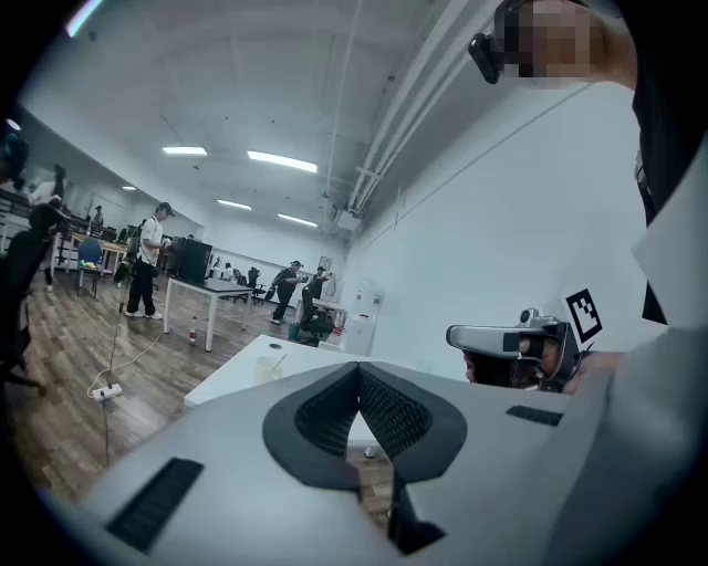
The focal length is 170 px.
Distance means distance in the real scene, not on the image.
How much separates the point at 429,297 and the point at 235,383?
1.19 metres

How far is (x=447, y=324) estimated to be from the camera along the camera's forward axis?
3.023 ft

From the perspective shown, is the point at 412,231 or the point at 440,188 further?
the point at 412,231

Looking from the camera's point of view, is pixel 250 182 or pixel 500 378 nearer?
pixel 500 378

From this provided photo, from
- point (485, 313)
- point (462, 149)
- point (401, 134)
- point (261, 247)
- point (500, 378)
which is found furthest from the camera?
point (261, 247)

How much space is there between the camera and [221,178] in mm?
3536

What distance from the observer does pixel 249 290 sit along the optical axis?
8.042 ft

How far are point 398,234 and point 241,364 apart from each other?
1898 mm

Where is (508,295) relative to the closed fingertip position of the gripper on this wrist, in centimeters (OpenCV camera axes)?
(67.7, 0.8, 48.6)

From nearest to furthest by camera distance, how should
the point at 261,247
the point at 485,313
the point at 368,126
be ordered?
the point at 485,313 → the point at 368,126 → the point at 261,247

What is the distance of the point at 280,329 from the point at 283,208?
372.7cm

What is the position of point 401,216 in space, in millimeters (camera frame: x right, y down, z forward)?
(569, -828, 1975)

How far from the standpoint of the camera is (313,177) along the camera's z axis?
3.37 metres

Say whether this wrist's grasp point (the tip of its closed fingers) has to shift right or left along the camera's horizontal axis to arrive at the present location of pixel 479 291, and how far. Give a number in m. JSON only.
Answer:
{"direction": "right", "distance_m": 0.640}

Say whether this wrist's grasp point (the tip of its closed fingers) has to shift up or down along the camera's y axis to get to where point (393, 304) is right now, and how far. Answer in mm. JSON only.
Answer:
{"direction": "down", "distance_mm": 174}

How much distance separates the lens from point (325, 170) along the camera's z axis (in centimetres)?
309.4

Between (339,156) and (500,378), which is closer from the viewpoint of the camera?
(500,378)

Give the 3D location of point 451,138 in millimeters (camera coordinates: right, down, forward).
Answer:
(905, -1351, 1151)

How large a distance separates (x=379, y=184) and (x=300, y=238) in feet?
10.21

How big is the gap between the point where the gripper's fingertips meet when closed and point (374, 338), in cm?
185.9

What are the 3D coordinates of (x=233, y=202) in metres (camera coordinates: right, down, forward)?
(-3.646, -2.382, 4.092)

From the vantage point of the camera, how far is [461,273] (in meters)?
0.91

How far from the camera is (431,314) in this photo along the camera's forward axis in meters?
1.08

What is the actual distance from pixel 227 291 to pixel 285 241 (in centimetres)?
383.3

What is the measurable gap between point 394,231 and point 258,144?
126.81 inches

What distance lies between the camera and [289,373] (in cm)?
54.3

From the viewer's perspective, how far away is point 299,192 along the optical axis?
13.466 ft
